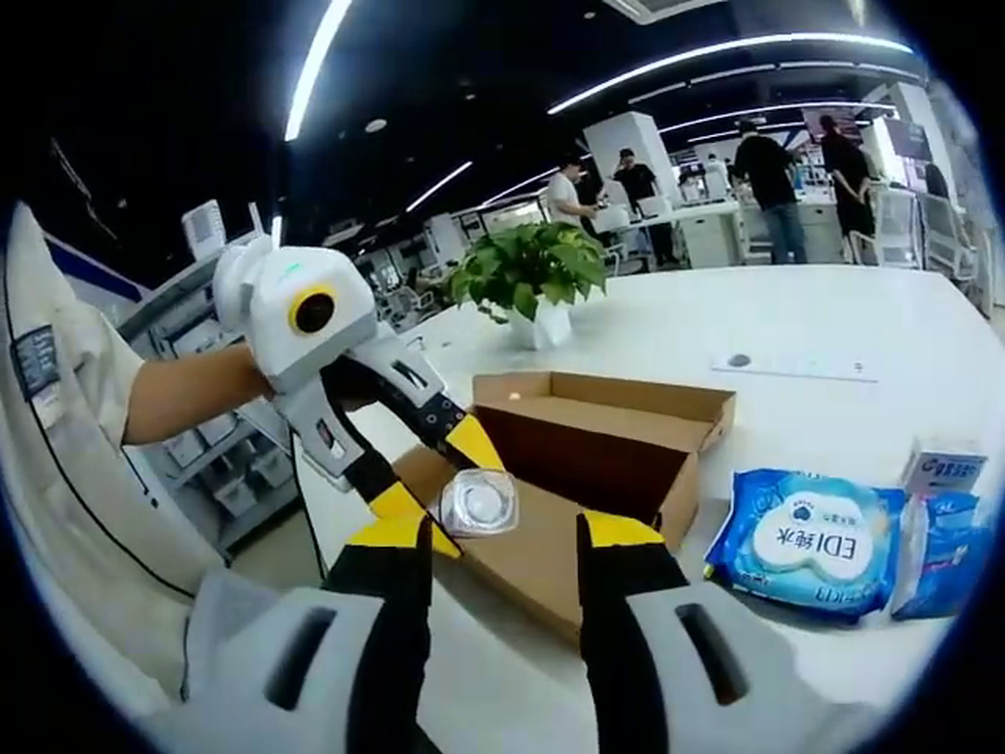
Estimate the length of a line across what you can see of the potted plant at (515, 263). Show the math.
Physical span: about 23.6 cm
Endpoints: (482, 239), (570, 304)
Span in pixels = sqrt((570 - 482)^2 + (304 - 239)^2) = 109 px
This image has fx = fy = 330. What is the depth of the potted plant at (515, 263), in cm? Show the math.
Depth = focal length * physical span / span in pixels = 330 * 23.6 / 109 = 71.4 cm
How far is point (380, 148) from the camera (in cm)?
302.6
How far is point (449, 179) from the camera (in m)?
4.984
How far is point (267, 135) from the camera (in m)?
1.694
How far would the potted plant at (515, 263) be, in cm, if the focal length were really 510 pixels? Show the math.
Depth = focal length * physical span / span in pixels = 510 * 23.6 / 109 = 110.4 cm
